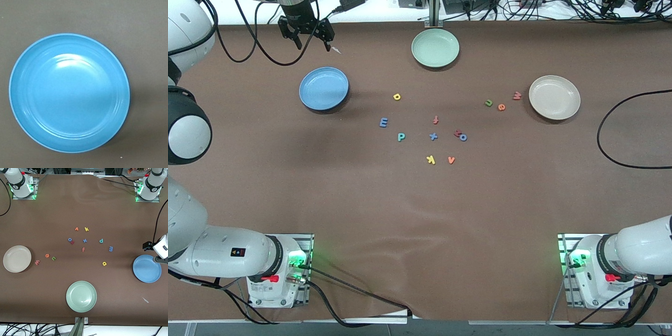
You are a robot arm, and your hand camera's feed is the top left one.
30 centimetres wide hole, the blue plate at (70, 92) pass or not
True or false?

true

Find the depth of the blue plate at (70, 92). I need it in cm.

The blue plate at (70, 92) sits about 41.2 centimetres away.

